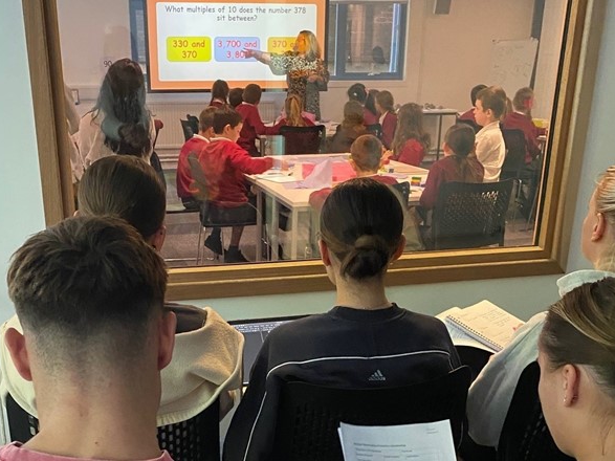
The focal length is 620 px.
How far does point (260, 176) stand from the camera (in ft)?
10.5

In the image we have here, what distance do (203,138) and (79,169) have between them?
128cm

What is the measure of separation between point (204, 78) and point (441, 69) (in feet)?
7.02

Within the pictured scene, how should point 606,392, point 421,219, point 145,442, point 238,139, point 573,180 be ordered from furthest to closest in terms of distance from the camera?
point 238,139 > point 421,219 > point 573,180 > point 606,392 > point 145,442

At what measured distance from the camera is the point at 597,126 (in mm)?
2315

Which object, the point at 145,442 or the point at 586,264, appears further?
the point at 586,264

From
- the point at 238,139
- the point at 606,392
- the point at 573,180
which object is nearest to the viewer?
the point at 606,392

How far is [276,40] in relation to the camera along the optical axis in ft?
12.3

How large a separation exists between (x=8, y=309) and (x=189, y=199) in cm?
126

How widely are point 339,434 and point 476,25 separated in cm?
411

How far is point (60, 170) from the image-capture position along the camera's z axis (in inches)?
75.3

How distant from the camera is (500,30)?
423cm

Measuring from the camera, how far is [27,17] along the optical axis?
1.75 meters

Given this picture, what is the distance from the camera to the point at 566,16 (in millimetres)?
2244

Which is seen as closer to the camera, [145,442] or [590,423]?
[145,442]

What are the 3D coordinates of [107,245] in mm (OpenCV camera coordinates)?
(-226, 17, 697)

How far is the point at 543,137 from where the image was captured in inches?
99.2

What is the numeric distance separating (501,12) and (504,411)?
11.0 feet

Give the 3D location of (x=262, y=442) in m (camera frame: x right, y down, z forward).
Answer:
(-0.08, 0.39, 1.12)

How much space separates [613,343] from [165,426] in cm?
75

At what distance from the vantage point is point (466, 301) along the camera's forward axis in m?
2.43

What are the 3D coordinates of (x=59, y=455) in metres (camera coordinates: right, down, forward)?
(-0.25, 0.23, 0.63)
